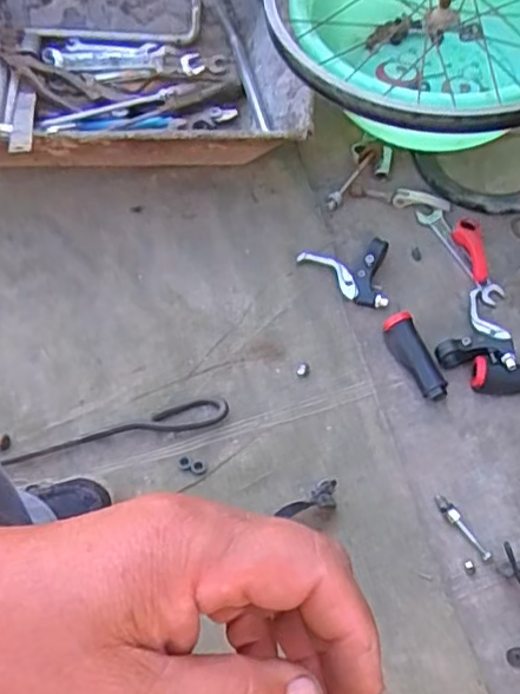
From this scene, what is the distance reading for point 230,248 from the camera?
2.736 feet

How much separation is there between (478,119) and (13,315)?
0.55m

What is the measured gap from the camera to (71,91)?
926mm

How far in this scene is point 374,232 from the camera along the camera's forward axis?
83.6 cm

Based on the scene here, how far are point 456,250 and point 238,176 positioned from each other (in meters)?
0.28

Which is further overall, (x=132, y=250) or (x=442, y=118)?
(x=132, y=250)

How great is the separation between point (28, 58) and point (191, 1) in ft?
0.71

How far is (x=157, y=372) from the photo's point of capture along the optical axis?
0.79 m

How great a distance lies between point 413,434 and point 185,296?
30.9cm

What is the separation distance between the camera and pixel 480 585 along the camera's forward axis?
657 millimetres

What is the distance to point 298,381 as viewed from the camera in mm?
769

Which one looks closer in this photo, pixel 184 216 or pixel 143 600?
pixel 143 600

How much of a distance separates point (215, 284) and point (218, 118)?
0.720 ft

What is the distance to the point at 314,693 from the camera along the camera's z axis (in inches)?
7.94

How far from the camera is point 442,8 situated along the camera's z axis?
78.4 centimetres

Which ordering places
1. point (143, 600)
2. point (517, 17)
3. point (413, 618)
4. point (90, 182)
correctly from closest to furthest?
point (143, 600)
point (413, 618)
point (517, 17)
point (90, 182)

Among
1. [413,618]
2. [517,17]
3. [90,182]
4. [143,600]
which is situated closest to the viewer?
[143,600]

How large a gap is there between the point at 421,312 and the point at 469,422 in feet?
0.44

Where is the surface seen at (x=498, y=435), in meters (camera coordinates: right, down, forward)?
(0.255, 0.095, 0.722)

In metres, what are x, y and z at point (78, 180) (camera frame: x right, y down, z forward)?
(-0.220, -0.201, 0.897)

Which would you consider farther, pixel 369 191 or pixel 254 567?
pixel 369 191

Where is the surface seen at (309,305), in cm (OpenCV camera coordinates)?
(5.8, -4.6, 80.3)

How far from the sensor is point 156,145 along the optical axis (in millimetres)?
857
